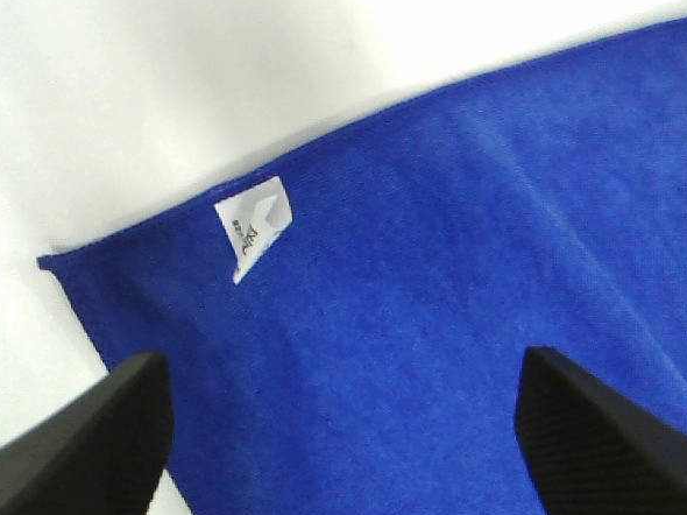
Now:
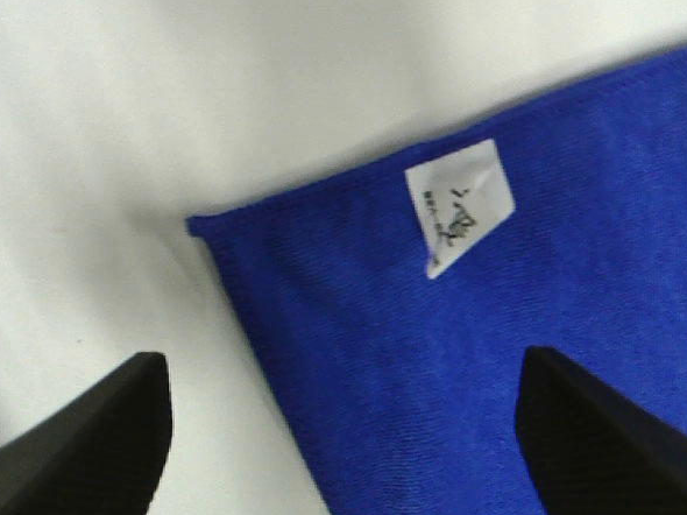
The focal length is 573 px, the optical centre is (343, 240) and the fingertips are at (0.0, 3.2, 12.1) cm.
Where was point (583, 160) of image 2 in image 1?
[350, 186]
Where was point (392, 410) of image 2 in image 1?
[230, 405]
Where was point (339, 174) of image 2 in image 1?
[161, 213]
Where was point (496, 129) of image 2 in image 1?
[279, 169]
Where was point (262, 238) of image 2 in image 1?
[104, 269]
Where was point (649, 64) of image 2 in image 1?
[385, 113]
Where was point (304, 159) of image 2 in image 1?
[133, 204]
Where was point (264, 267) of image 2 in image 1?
[109, 294]
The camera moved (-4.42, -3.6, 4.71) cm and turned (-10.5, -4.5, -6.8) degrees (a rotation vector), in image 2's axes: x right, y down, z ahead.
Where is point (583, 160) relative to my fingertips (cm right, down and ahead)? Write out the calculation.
Same point in image 1: (350, 186)
Lens distortion: small
Without the rotation = (350, 186) rotated by (10.5, 4.5, 6.8) degrees = (409, 81)
Shift in x = 409 − 583 = -174 px
Pixels from centre = 409 − 343 = 66 px
Depth = (focal length × move right − pixels from centre × move ahead) ÷ shift = (573 × (-4.42) − 66 × 4.71) ÷ (-174) = (-2532.66 − 310.86) ÷ (-174) = -2843.52 ÷ (-174) = 16.3 cm
Right of the camera = (x − centre x) × depth ÷ focal length = (583 − 343) × 16.3 ÷ 573 = 6.8 cm
Down from the camera = (y − centre y) × depth ÷ focal length = (160 − 240) × 16.3 ÷ 573 = -2.3 cm
From the fingertips = (right, down, depth) − fingertips = (6.8, -2.3, 16.3) − (0.0, 3.2, 12.1) = (6.8, -5.5, 4.2) cm
Would the fingertips close on that exact spot? no
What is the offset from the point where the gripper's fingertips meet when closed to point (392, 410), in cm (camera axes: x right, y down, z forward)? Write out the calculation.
Same point in image 1: (230, 405)
Lens distortion: small
Without the rotation = (230, 405) rotated by (10.5, 4.5, 6.8) degrees = (267, 284)
Shift in y = 284 − 410 = -126 px
Pixels from centre = 284 − 240 = 44 px
Depth = (focal length × move down − pixels from centre × move ahead) ÷ shift = (573 × (-3.6) − 44 × 4.71) ÷ (-126) = (-2062.8 − 207.24) ÷ (-126) = -2270.04 ÷ (-126) = 18.0 cm
Right of the camera = (x − centre x) × depth ÷ focal length = (392 − 343) × 18.0 ÷ 573 = 1.5 cm
Down from the camera = (y − centre y) × depth ÷ focal length = (410 − 240) × 18.0 ÷ 573 = 5.3 cm
From the fingertips = (right, down, depth) − fingertips = (1.5, 5.3, 18.0) − (0.0, 3.2, 12.1) = (1.5, 2.1, 5.9) cm
Would the fingertips close on that exact spot? no
